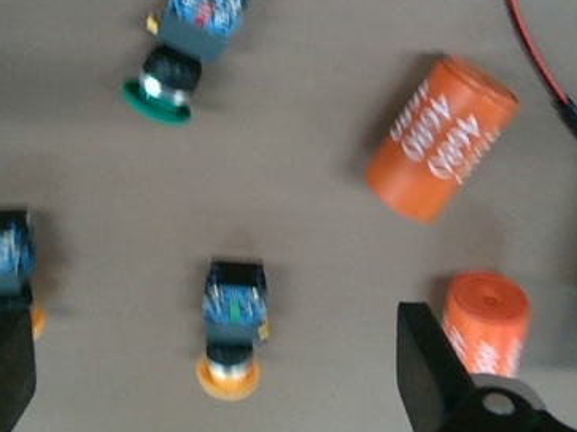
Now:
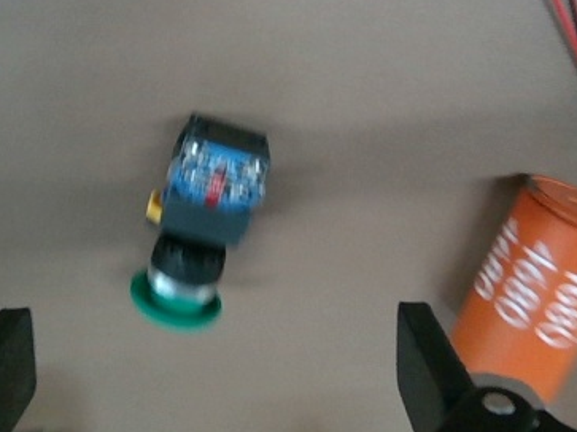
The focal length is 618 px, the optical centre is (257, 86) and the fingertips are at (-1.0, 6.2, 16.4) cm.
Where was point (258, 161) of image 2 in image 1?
out of view
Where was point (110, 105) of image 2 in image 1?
out of view
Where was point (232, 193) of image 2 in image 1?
[216, 18]
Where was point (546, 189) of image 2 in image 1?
[456, 62]
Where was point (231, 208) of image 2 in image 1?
[214, 30]
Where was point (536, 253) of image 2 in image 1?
[438, 103]
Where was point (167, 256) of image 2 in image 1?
[157, 62]
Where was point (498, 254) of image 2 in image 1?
[410, 106]
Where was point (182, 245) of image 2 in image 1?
[169, 55]
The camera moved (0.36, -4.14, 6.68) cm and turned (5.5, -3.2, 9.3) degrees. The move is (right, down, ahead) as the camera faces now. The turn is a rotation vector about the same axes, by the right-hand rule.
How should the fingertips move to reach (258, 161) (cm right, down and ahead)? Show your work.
Same point in image 1: out of view, so can't triangulate
Estimated depth ≈ 22.8 cm
Right of the camera = (x − centre x) × depth ÷ focal length = (258 − 257) × 22.8 ÷ 618 = 0.0 cm
Down from the camera = (y − centre y) × depth ÷ focal length = (161 − 86) × 22.8 ÷ 618 = 2.8 cm
Offset = (right, down, depth) − fingertips = (0.0, 2.8, 22.8) − (-1.0, 6.2, 16.4) = (1.0, -3.4, 6.4) cm
Would closing now pinch that exact spot? no
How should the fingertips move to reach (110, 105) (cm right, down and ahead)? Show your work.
Same point in image 1: out of view, so can't triangulate
Estimated depth ≈ 24.7 cm
Right of the camera = (x − centre x) × depth ÷ focal length = (110 − 257) × 24.7 ÷ 618 = -5.9 cm
Down from the camera = (y − centre y) × depth ÷ focal length = (105 − 86) × 24.7 ÷ 618 = 0.8 cm
Offset = (right, down, depth) − fingertips = (-5.9, 0.8, 24.7) − (-1.0, 6.2, 16.4) = (-4.9, -5.4, 8.3) cm
Would closing now pinch that exact spot? no
